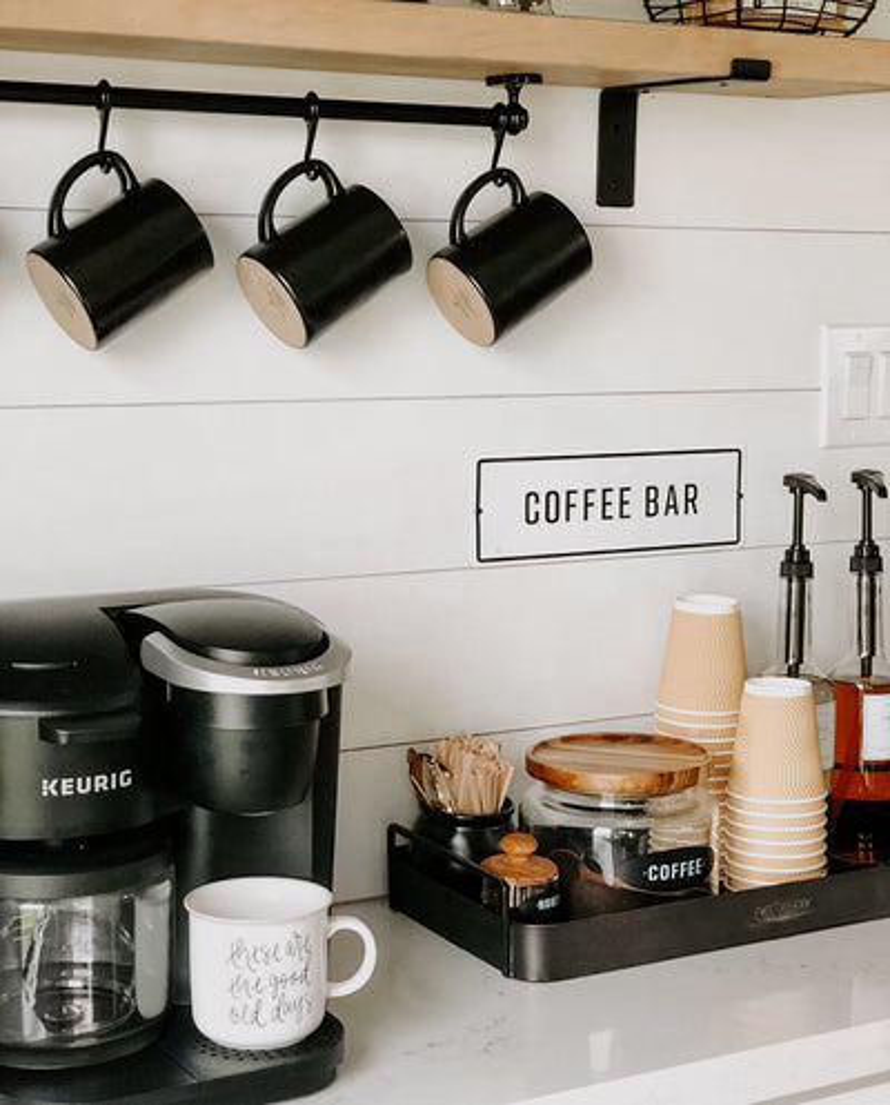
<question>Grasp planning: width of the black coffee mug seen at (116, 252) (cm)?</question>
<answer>9.7 cm</answer>
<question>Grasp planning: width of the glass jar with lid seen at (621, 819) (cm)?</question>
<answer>14.6 cm</answer>
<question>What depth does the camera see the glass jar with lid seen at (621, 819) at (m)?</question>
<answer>1.822 m</answer>
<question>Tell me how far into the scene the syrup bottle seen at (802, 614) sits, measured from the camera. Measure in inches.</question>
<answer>78.7 in</answer>
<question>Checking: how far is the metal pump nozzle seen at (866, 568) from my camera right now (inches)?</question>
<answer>77.8 in</answer>
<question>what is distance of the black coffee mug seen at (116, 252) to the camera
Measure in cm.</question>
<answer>174.0 cm</answer>
